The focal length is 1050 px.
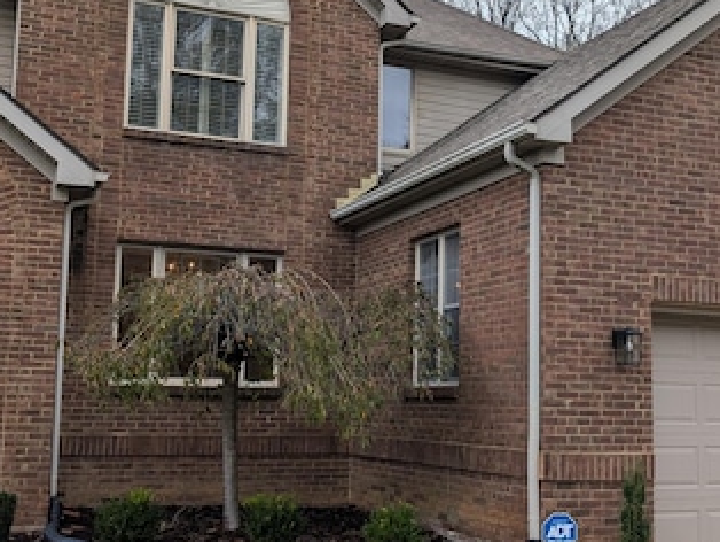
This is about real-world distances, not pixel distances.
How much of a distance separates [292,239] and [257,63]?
84.3 inches

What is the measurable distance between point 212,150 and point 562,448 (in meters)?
5.80

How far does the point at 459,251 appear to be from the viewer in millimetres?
10107

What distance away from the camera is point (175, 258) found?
12017mm

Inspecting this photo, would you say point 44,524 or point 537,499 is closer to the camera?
point 537,499

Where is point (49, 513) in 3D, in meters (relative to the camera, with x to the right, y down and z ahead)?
(-2.83, 2.22, 9.86)

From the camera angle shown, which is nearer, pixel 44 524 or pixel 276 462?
pixel 44 524

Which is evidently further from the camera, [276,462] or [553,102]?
[276,462]

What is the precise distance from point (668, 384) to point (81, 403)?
6.00 meters

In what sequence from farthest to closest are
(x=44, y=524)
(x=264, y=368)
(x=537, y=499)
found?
(x=264, y=368)
(x=44, y=524)
(x=537, y=499)

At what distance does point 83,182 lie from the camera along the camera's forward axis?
1017cm

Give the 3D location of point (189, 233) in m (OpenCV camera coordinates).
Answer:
(-1.89, -0.42, 11.94)

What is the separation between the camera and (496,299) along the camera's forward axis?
30.2ft

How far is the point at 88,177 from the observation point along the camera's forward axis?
10.2 meters

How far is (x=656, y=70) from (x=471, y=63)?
525cm

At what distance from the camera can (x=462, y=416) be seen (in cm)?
962

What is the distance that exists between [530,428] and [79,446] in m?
5.04

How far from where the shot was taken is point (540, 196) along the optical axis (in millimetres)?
8646

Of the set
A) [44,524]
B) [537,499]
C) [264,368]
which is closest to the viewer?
[537,499]

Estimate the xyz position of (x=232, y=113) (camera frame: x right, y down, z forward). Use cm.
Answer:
(-147, -183, 1241)

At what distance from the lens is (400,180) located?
1096cm

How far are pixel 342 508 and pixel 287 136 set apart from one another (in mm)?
4348

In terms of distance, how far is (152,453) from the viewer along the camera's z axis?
37.3 ft
